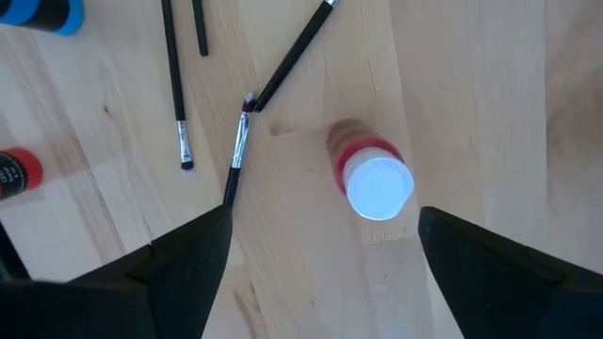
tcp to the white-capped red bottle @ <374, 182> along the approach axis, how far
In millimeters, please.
In the pointing direction, the distance still to close between the jaws and the white-capped red bottle @ <374, 182> is 16 millimeters.

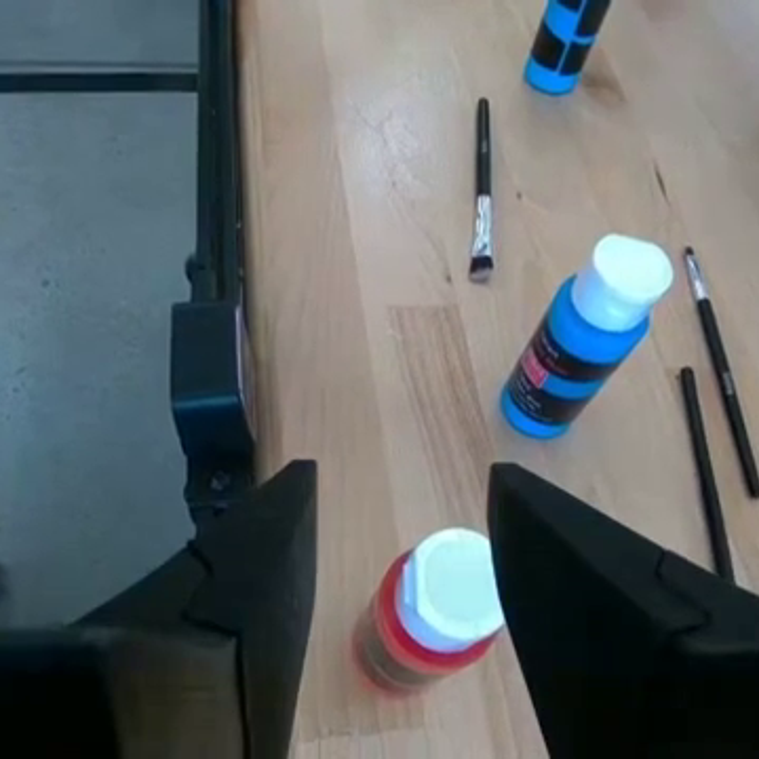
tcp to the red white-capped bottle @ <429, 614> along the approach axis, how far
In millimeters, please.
In the pointing direction, the distance still to close between the jaws and the red white-capped bottle @ <429, 614> is 34 millimeters.

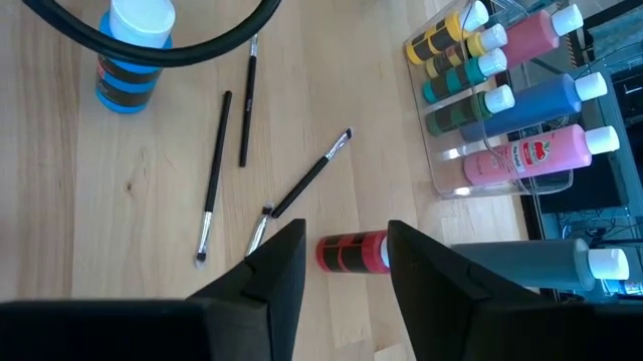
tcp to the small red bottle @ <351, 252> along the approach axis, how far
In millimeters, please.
In the pointing direction, the distance still to close between the jaws and the small red bottle @ <351, 252> is 127 millimeters.

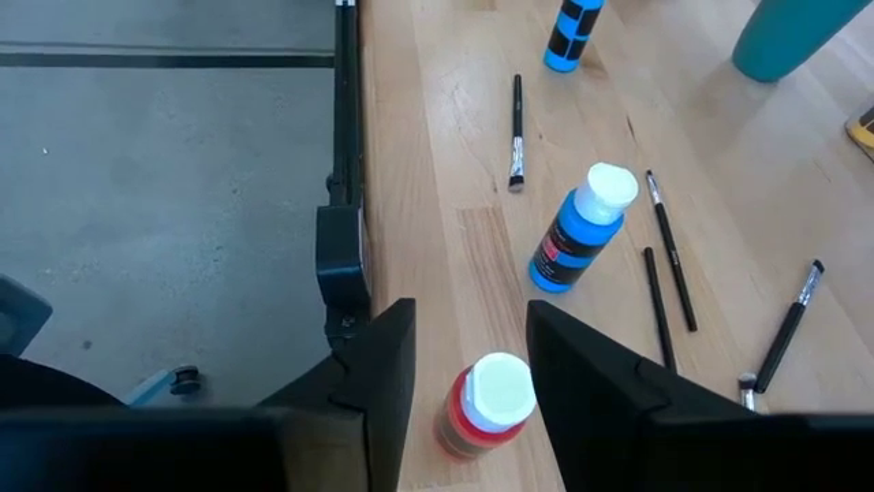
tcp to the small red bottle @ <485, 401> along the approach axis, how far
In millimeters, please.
In the pointing direction, the distance still to close between the jaws and the small red bottle @ <485, 401> is 36 millimeters.

